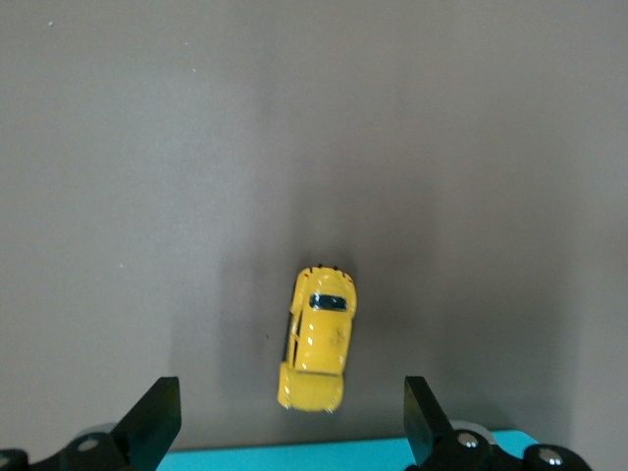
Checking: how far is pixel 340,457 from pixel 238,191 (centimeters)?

Looks like 20.5cm.

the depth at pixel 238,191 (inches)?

Close to 11.0in.

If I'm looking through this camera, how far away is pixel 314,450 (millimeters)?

Its depth is about 276mm.

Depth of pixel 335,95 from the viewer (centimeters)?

About 28.4cm.

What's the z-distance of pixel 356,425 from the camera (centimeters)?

About 30.4cm.

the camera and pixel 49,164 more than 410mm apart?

no

